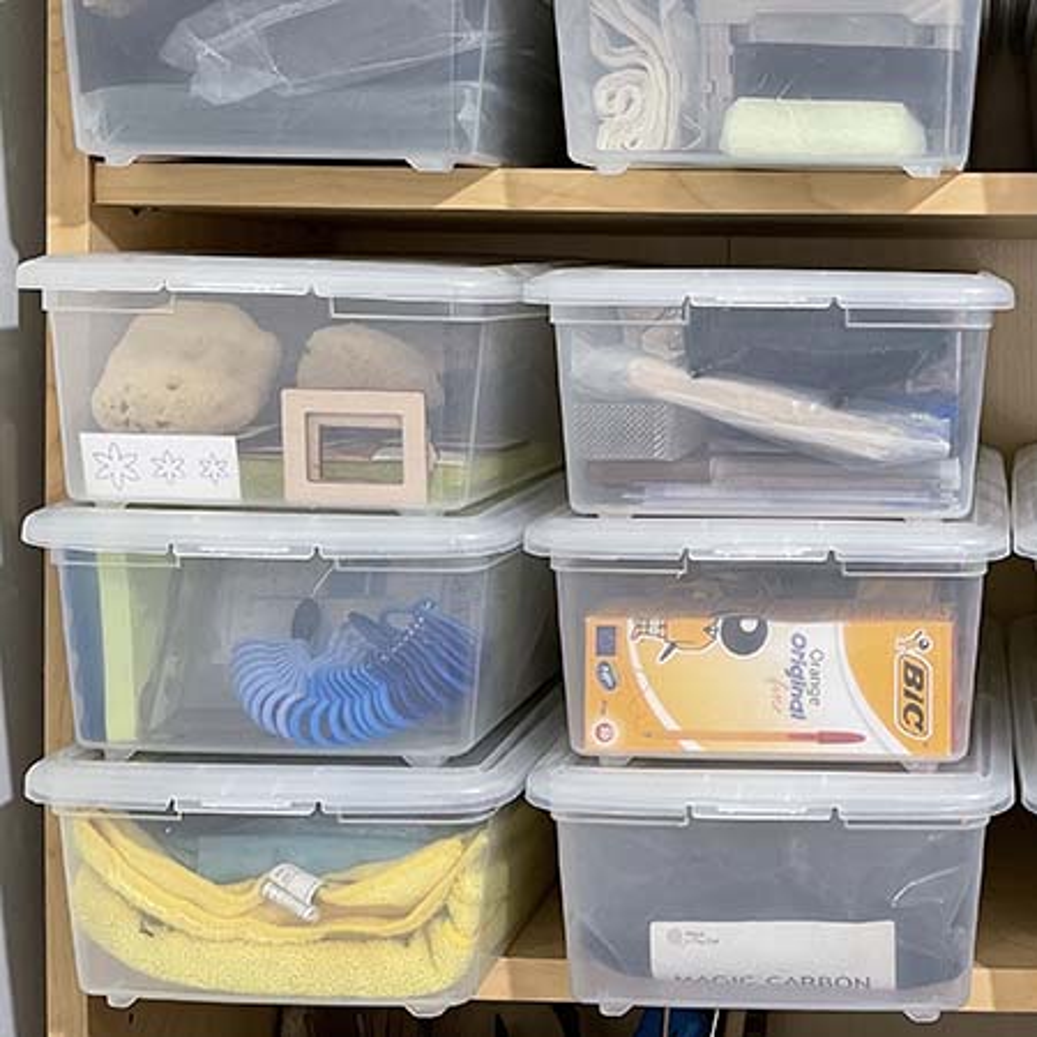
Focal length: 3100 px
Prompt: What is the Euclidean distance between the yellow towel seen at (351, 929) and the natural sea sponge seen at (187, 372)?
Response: approximately 0.24 metres

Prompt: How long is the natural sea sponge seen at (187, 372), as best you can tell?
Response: approximately 0.08 metres

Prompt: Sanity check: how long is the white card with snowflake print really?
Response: approximately 0.07 metres

